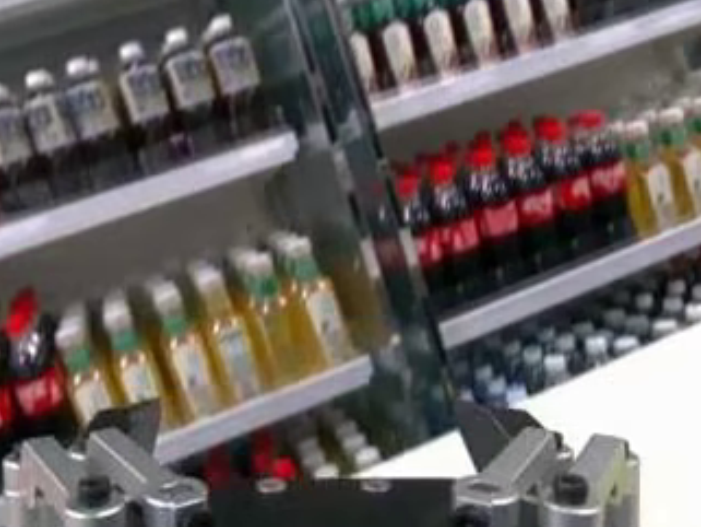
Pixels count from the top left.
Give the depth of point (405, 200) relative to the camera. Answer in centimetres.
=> About 115.2 cm.
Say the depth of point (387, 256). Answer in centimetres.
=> About 102.0 cm.
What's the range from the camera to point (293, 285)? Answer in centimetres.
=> About 111.1 cm.
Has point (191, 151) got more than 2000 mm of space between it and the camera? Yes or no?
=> No.
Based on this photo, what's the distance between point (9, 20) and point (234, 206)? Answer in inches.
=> About 20.0 in.
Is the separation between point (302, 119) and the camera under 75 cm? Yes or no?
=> No.
